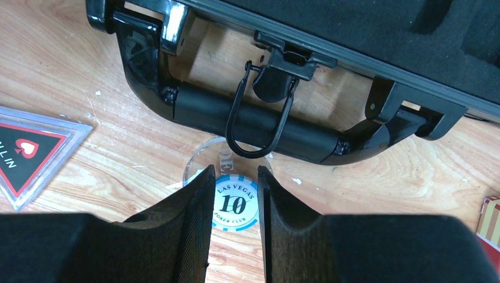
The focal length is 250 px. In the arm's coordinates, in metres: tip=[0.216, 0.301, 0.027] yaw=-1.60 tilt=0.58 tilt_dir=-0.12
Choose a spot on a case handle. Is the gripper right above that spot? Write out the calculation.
Case handle: at (254, 121)
Where the gripper would land: (237, 165)
Error right in the picture ≈ 0.009 m
Error up in the picture ≈ 0.033 m
Picture right, in the arm's axes = (cos(yaw), sin(yaw)) = (cos(-1.60), sin(-1.60)) = (-0.029, -1.000)
Picture up, in the arm's axes = (-sin(yaw), cos(yaw)) = (1.000, -0.029)
Move = error right * picture right + error up * picture up = 0.009 * (-0.029, -1.000) + 0.033 * (1.000, -0.029) = (0.033, -0.010) m
New position = tip + move = (0.216, 0.301) + (0.033, -0.010) = (0.249, 0.291) m
Length of the move = sqrt(0.033^2 + (-0.010)^2) = 0.034 m
Lined up (within 0.02 m)? 0.034 >= 0.02, so no
